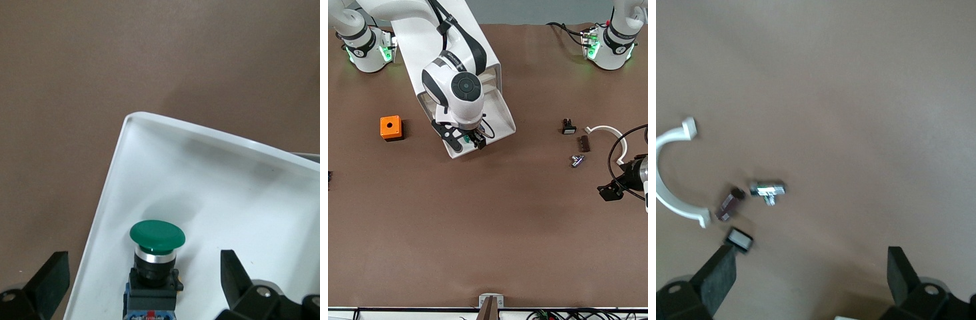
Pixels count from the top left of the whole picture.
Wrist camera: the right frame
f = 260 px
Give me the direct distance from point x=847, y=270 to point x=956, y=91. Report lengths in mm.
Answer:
Looks like 401 mm.
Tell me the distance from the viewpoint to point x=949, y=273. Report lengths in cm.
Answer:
The depth is 53 cm.
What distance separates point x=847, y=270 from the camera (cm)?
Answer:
Its depth is about 54 cm.
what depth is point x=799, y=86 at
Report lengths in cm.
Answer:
It's 39 cm away.
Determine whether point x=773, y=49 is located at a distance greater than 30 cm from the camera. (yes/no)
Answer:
yes
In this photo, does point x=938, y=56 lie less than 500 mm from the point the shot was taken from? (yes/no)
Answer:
yes
